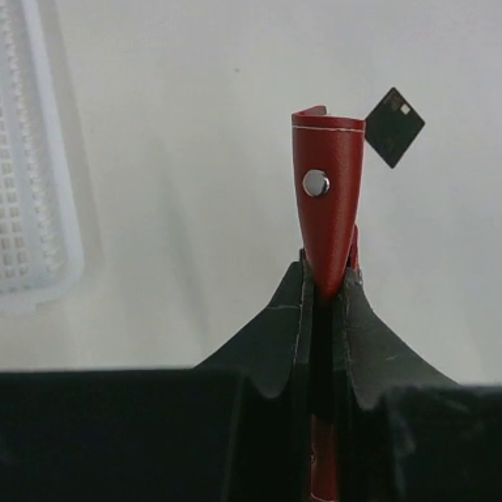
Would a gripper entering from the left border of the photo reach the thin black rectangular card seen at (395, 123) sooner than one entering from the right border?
no
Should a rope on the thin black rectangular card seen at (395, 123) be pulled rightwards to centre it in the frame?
no
